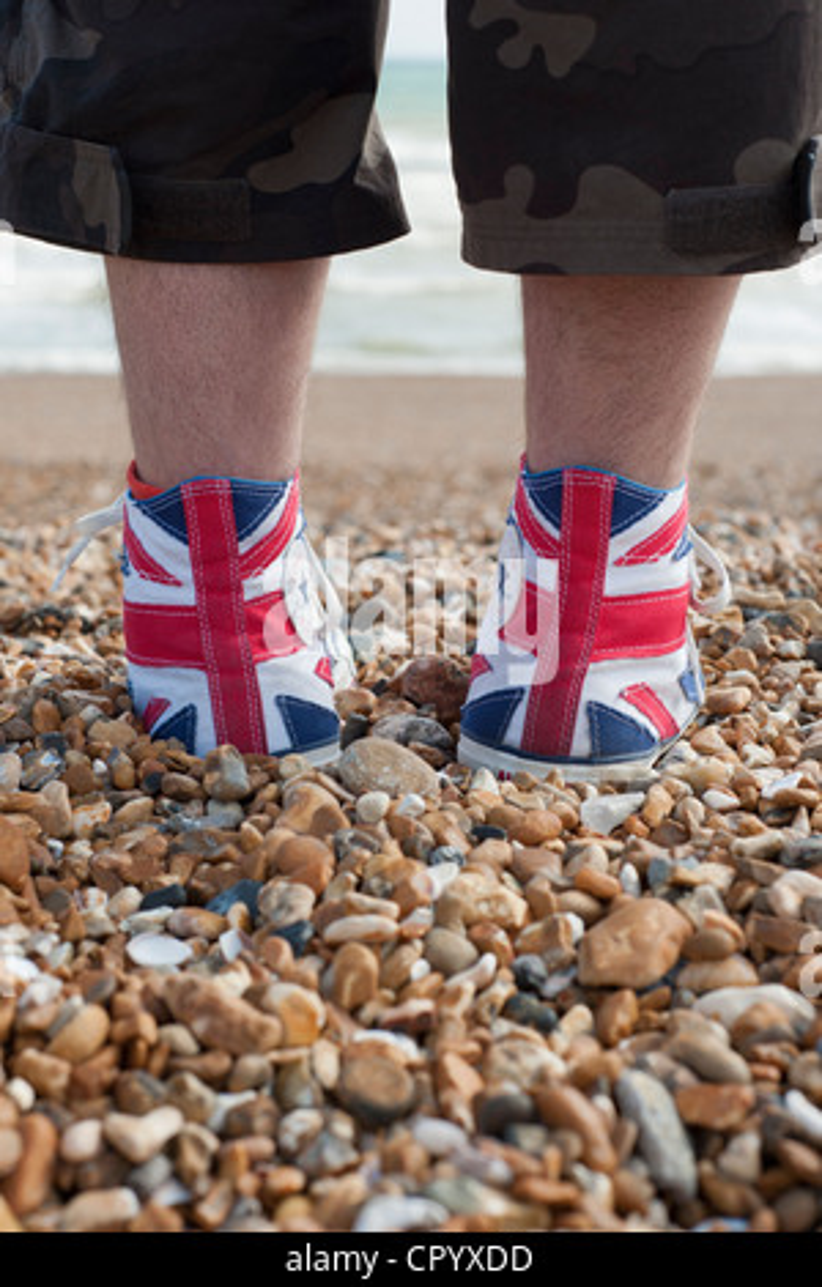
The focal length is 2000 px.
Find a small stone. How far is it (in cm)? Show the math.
Position in the image: (658, 1132)
Edge pixels: (631, 1072), (689, 1198)
Span in pixels = sqrt((689 - 631)^2 + (1198 - 1072)^2) = 139 px
Physical span: about 4.9 cm
Distance from the camera = focal length * physical span / span in pixels = 2000 * 4.9 / 139 = 70.5 cm
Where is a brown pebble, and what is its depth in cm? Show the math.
Position in the image: (376, 1091)
Edge pixels: (341, 1074), (412, 1107)
Span in pixels = sqrt((412 - 341)^2 + (1107 - 1074)^2) = 78 px
Physical span: about 2.8 cm
Distance from the camera = focal length * physical span / span in pixels = 2000 * 2.8 / 78 = 71.8 cm
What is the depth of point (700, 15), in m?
0.829
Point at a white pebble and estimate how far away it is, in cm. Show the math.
Position in the image: (398, 1214)
Edge pixels: (357, 1217), (447, 1214)
Span in pixels = sqrt((447 - 357)^2 + (1217 - 1214)^2) = 90 px
Physical span: about 3.1 cm
Distance from the camera = focal length * physical span / span in pixels = 2000 * 3.1 / 90 = 68.9 cm
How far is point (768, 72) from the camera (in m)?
0.836
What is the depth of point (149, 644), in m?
0.987
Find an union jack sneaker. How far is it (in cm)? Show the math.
Position in the image: (587, 631)
Edge pixels: (543, 773), (626, 480)
Span in pixels = sqrt((626 - 543)^2 + (773 - 480)^2) = 305 px
Physical span: about 14.5 cm
Distance from the camera = focal length * physical span / span in pixels = 2000 * 14.5 / 305 = 95.1 cm
